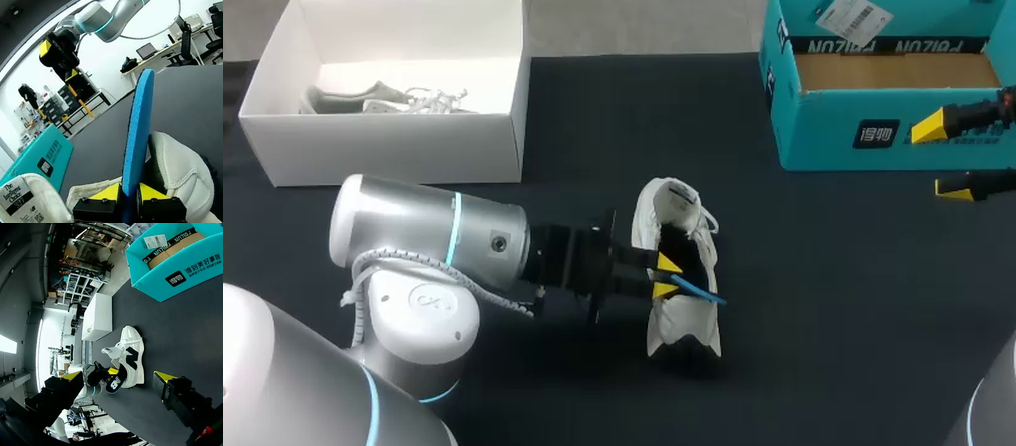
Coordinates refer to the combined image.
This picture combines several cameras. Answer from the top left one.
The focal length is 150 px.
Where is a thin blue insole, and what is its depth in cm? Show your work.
Location: (138, 120)
Opposite edges: (125, 150), (146, 152)
Apparent span = sqrt((146 - 125)^2 + (152 - 150)^2) = 21 px
True span: about 1.5 cm
Distance from the camera = focal length * true span / apparent span = 150 * 1.5 / 21 = 10.7 cm
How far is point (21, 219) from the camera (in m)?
0.095
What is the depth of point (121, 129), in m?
0.506
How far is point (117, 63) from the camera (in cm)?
290.3
